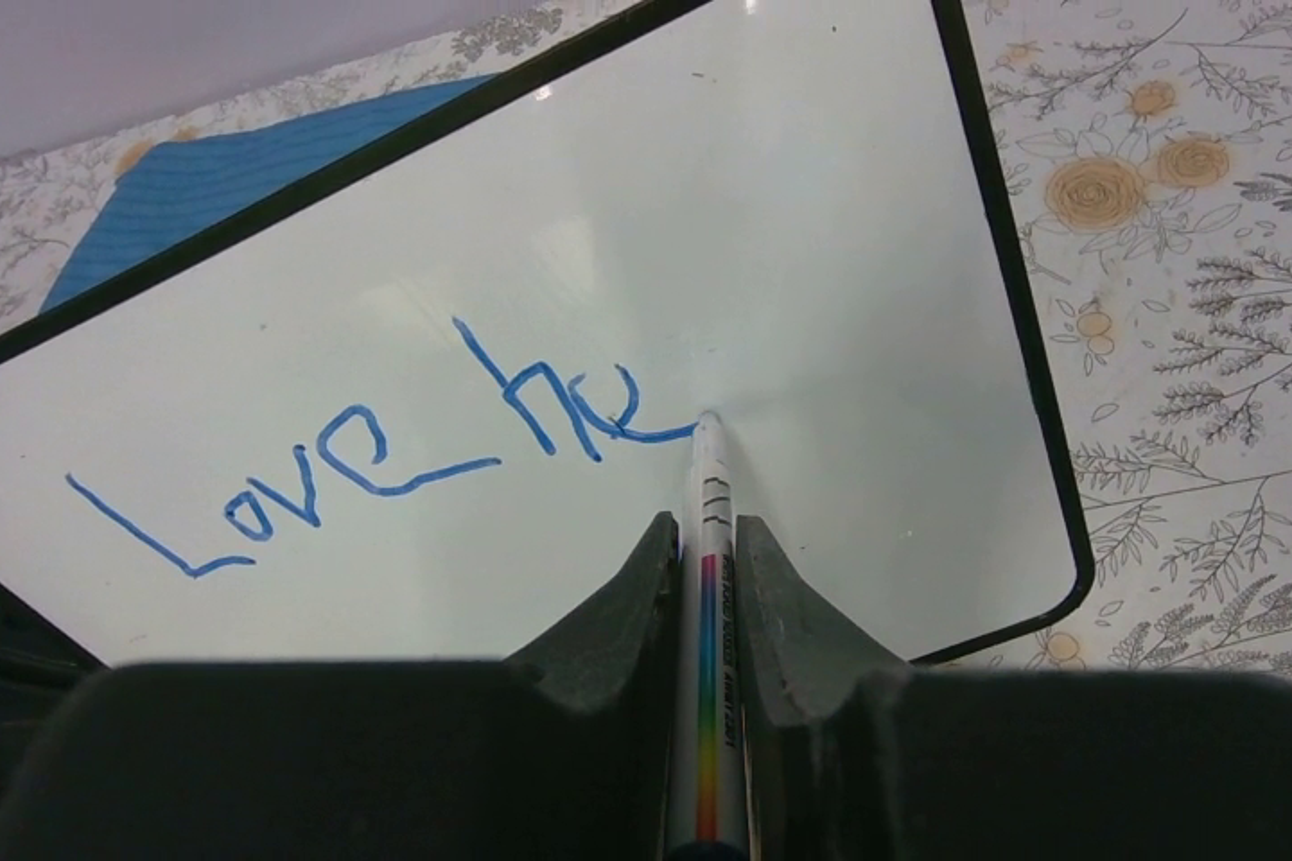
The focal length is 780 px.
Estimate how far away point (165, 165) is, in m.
0.524
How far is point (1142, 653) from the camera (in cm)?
26.3
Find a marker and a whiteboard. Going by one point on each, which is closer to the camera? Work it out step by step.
Marker: pixel (706, 793), depth ~ 8.3 cm
Whiteboard: pixel (336, 458), depth ~ 20.7 cm
Comparison: 8.3 < 20.7
Closer: marker
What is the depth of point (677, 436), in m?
0.205
